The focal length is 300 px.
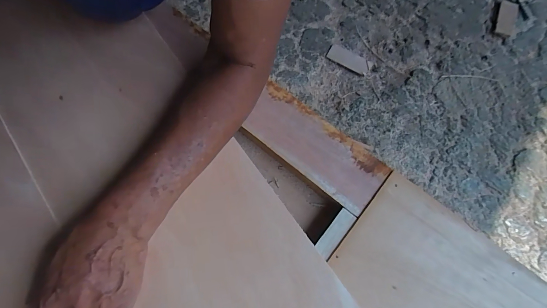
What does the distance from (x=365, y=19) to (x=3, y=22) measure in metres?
0.572

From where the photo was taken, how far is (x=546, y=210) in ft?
1.537

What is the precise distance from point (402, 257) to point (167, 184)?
0.909ft

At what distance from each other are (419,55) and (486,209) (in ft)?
0.945

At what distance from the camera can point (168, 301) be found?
12.56 inches

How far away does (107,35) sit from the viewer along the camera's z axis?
41.4 centimetres

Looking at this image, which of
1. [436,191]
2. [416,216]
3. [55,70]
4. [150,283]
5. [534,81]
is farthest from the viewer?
[534,81]

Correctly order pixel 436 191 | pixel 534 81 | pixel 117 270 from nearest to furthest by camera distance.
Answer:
1. pixel 117 270
2. pixel 436 191
3. pixel 534 81

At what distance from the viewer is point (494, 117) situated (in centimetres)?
51.6

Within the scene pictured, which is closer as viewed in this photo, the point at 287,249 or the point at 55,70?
the point at 287,249

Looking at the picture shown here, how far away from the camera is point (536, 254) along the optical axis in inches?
17.50

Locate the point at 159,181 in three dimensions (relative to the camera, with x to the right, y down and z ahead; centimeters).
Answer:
(-11.6, 2.8, 30.2)

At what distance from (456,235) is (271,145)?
0.247 metres

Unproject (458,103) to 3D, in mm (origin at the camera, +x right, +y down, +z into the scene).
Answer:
(325, -89, 518)

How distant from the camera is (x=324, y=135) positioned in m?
0.385

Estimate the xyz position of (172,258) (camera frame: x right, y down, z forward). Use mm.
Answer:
(-114, 117, 333)

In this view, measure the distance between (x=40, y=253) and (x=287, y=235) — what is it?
0.276 m

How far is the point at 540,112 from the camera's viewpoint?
0.523m

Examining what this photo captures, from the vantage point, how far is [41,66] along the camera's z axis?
0.401m

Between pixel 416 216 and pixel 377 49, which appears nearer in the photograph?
pixel 416 216

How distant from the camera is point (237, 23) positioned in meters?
0.290

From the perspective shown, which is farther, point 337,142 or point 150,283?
point 337,142

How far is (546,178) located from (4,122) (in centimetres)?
79.4
